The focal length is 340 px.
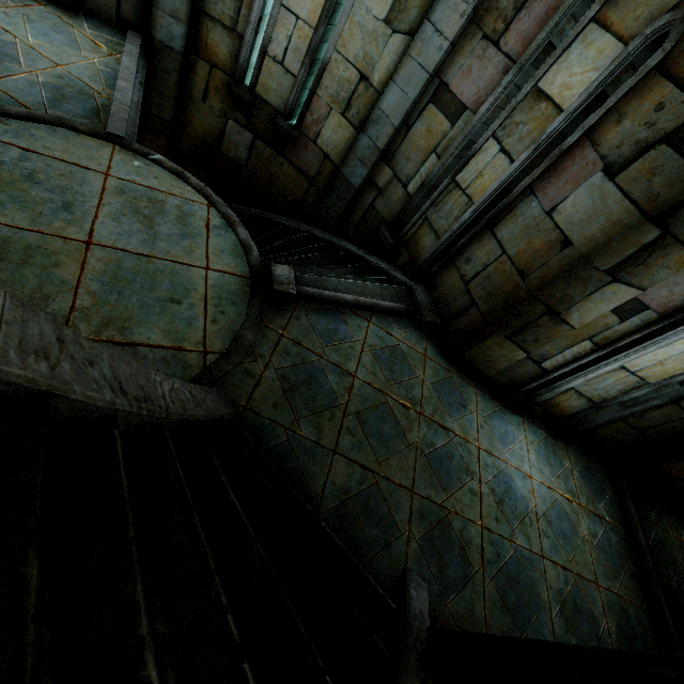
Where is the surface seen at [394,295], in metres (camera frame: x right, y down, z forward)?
(0.77, -0.68, 5.00)

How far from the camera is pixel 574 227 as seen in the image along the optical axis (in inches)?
141

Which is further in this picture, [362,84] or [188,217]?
[362,84]

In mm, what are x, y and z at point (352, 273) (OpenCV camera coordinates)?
(165, -1120, 5555)

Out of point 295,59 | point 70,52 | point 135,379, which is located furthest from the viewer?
point 295,59

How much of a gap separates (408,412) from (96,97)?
5.29m

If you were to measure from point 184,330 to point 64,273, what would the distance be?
1027 mm

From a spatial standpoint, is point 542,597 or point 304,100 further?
point 304,100

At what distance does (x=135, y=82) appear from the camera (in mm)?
4703

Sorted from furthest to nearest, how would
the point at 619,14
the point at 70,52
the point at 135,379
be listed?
1. the point at 70,52
2. the point at 619,14
3. the point at 135,379

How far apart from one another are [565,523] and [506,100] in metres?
5.40

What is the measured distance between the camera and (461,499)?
373 centimetres

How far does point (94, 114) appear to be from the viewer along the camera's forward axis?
394 centimetres

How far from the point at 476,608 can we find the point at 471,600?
7 centimetres

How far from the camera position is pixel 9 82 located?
357 cm

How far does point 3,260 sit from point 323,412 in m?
2.89

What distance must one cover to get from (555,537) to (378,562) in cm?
265

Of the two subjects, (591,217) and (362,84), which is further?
(362,84)

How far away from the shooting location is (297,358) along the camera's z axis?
3604 millimetres

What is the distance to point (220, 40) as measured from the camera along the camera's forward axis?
5.26 m

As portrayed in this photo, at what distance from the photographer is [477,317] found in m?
4.49

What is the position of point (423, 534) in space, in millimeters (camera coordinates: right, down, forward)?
(783, 1848, 3275)

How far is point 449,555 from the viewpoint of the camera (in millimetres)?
3303
